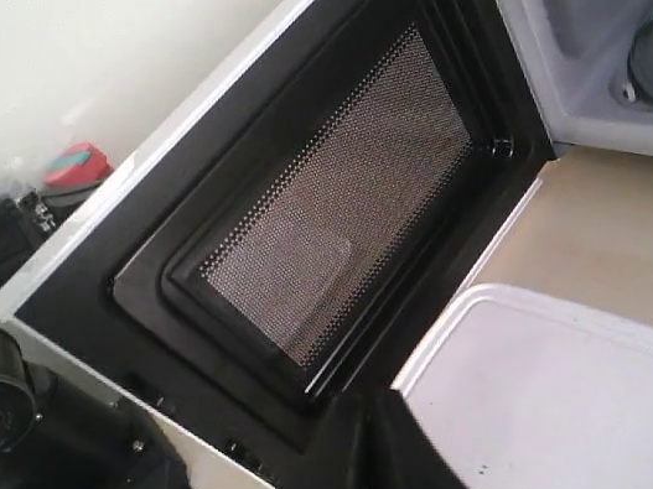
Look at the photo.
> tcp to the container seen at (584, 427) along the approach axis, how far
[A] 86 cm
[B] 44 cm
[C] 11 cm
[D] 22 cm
[D] 22 cm
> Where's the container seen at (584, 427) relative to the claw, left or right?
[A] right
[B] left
[A] right
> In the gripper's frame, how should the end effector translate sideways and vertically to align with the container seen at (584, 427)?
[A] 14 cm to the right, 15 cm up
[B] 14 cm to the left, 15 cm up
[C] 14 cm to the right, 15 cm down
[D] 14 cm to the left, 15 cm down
[C] 14 cm to the right, 15 cm down
